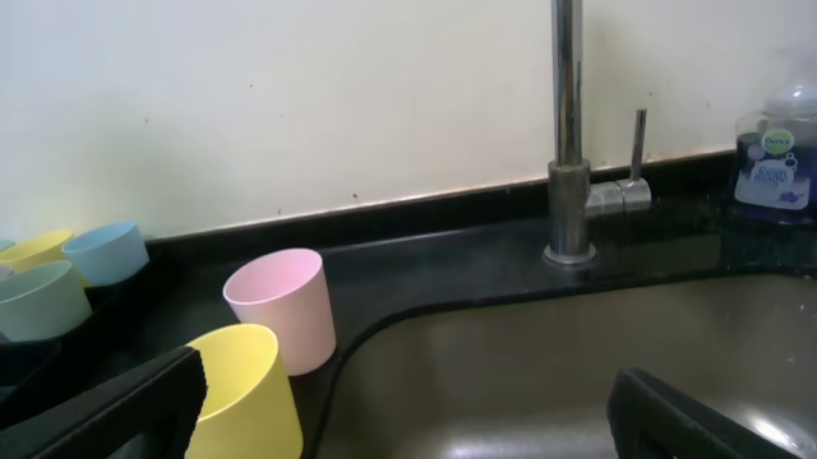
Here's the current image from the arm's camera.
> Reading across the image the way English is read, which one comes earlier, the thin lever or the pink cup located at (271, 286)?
the pink cup
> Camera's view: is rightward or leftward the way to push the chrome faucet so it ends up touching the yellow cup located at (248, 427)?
leftward
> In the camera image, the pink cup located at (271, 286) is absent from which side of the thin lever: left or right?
right
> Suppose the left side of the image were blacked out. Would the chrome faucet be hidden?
no
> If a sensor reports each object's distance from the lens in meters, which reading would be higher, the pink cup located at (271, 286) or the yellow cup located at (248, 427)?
the pink cup
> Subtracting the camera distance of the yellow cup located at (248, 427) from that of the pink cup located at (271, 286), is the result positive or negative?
positive
